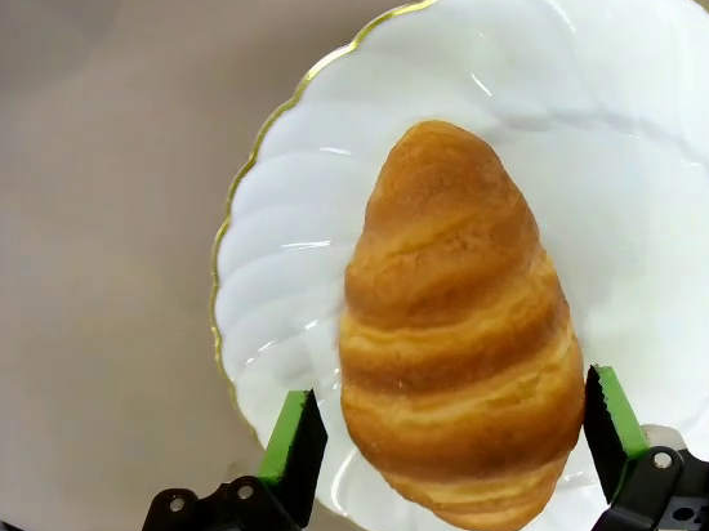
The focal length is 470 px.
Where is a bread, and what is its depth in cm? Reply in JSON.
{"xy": [454, 333], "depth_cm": 10.6}
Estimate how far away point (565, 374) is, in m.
0.113
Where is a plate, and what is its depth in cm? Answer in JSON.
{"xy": [672, 204], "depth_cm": 12.5}
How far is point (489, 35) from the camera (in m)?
0.105
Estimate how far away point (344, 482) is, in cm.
16.6
